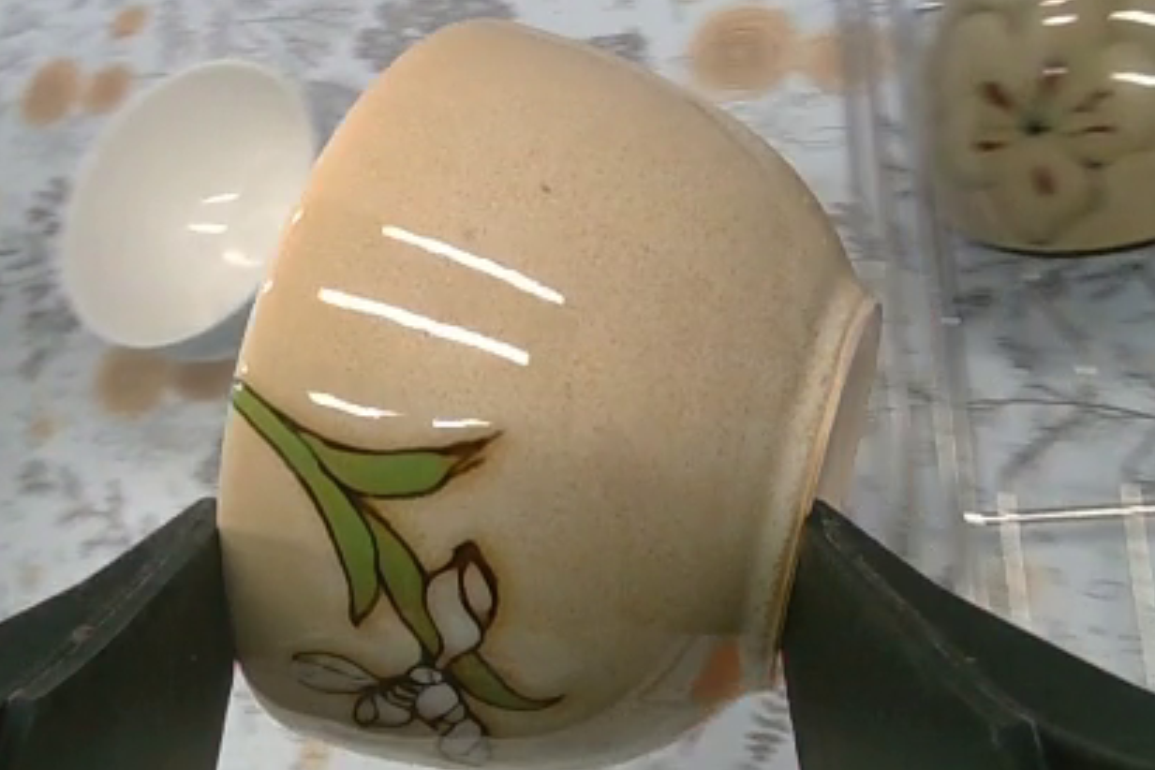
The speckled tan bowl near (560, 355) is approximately seven centimetres in width.
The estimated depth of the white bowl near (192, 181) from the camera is forty-six centimetres.
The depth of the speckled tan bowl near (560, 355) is thirteen centimetres.
